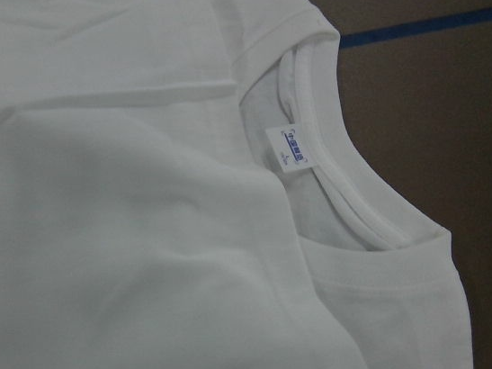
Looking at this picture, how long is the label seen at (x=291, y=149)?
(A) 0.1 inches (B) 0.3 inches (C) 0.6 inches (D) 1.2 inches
D
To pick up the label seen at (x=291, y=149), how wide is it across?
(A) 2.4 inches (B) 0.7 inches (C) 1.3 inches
B
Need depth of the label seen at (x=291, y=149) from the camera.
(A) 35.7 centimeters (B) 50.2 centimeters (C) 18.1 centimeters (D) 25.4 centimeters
D
